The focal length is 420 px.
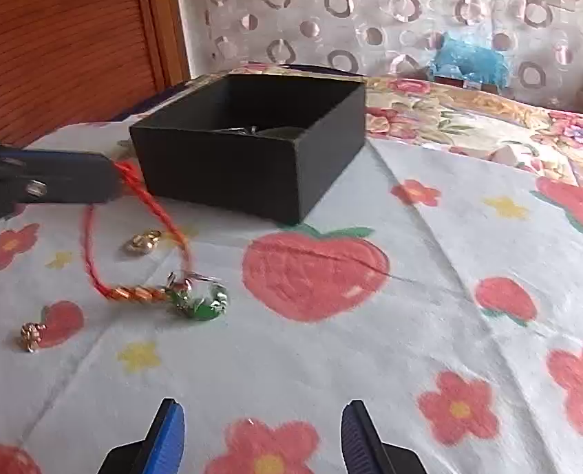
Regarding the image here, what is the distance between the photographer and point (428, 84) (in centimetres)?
127.9

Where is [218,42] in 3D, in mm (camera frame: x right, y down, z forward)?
(-378, -1085, 2147)

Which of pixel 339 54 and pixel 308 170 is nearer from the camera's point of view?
pixel 308 170

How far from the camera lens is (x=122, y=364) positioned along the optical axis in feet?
0.58

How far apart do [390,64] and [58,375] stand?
6.792 ft

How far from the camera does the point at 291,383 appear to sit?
0.17 metres

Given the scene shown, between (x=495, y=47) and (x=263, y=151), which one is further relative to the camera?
(x=495, y=47)

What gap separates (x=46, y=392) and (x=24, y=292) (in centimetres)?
8.7

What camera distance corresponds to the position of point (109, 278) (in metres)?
0.23

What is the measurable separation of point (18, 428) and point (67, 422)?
0.089ft

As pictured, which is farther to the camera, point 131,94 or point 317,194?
point 131,94

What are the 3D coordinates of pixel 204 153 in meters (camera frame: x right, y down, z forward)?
(-0.052, -0.052, 0.252)

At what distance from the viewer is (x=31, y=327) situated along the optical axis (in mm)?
185

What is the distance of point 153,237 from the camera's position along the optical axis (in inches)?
9.78

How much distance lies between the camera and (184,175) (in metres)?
0.27

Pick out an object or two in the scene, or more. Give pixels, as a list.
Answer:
- bracelet (128, 294)

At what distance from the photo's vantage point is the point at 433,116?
3.662 feet

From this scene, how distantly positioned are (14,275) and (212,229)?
5.42 inches
